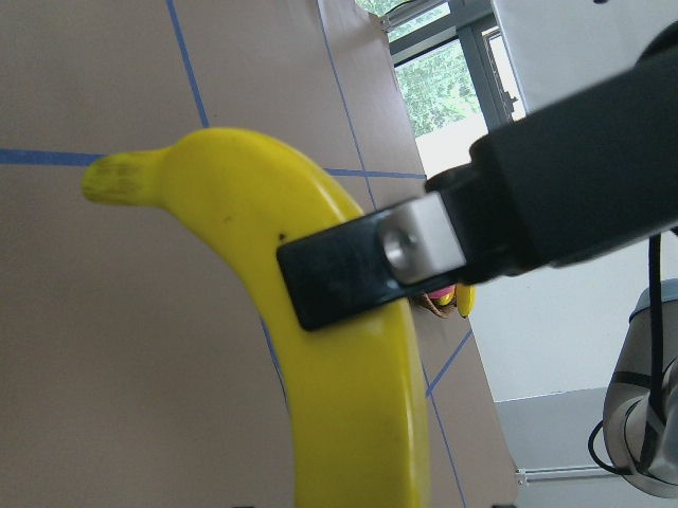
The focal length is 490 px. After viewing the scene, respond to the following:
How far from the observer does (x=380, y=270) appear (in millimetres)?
116

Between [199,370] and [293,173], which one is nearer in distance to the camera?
[293,173]

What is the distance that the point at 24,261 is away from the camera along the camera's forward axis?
31.2 centimetres

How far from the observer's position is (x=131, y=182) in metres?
0.15

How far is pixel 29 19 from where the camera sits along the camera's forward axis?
14.07 inches

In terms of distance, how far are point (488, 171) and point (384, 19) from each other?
3.983ft

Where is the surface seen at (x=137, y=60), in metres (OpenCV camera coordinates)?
(-0.182, -0.177, 0.444)

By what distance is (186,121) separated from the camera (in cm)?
48.2

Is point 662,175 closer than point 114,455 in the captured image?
Yes

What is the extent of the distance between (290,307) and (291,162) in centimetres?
3.9

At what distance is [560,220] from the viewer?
113 mm

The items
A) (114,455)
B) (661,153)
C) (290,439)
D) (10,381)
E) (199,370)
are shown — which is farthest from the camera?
(290,439)

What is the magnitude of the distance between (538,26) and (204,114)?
108.1 centimetres

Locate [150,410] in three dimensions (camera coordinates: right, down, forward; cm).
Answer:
(-14.0, 11.5, 36.6)

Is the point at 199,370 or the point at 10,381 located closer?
the point at 10,381

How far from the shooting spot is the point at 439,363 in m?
0.94

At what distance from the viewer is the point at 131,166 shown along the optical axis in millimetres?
153

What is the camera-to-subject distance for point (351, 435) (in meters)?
0.13

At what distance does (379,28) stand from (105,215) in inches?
38.49

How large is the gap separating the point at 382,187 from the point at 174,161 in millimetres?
792

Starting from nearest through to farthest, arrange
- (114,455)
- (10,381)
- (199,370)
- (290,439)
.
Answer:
1. (10,381)
2. (114,455)
3. (199,370)
4. (290,439)

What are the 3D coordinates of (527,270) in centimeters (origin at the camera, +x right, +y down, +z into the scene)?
(4.6, 0.4, 12.0)

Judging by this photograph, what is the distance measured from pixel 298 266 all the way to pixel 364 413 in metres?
0.04
